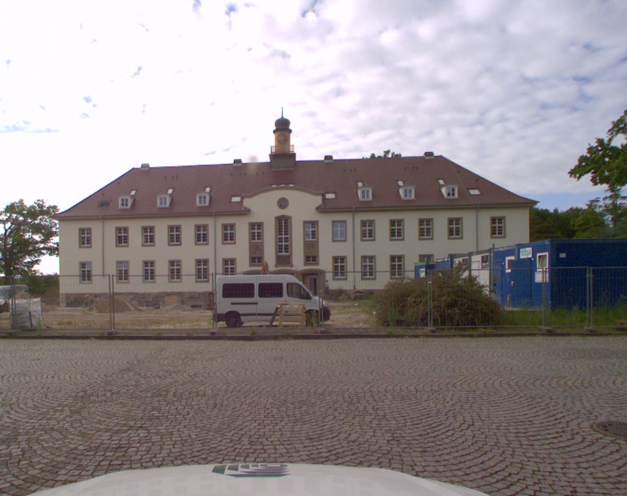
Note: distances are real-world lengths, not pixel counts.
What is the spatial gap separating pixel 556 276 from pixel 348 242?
103ft

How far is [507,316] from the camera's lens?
57.3 feet

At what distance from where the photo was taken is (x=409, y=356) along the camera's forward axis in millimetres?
10063

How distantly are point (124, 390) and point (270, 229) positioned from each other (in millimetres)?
43156

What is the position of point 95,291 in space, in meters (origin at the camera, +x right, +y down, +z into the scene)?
(-24.33, 4.63, 47.66)

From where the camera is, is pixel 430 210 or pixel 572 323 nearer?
pixel 572 323

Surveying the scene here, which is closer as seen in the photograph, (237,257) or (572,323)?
(572,323)

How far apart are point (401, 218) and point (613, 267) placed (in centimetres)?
3158

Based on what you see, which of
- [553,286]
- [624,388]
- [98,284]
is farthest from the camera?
[98,284]

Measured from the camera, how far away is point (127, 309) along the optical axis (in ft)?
121

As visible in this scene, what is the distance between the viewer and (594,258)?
1899cm

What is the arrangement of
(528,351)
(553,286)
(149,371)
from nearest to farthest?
(149,371)
(528,351)
(553,286)

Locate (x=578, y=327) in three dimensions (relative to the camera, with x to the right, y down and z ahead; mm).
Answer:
(8714, 2721, 16968)

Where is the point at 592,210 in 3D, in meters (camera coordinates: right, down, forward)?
(34.40, -4.32, 65.39)

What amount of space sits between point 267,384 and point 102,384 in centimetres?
265

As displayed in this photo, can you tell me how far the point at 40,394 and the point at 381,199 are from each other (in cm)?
4709

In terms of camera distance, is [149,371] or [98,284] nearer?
[149,371]

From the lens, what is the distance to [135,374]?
767 cm

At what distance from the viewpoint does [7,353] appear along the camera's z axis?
10271 mm

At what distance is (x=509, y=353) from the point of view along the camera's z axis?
34.5 ft

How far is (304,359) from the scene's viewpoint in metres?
9.70

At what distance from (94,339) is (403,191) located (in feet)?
137

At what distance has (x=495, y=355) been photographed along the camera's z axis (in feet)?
33.3
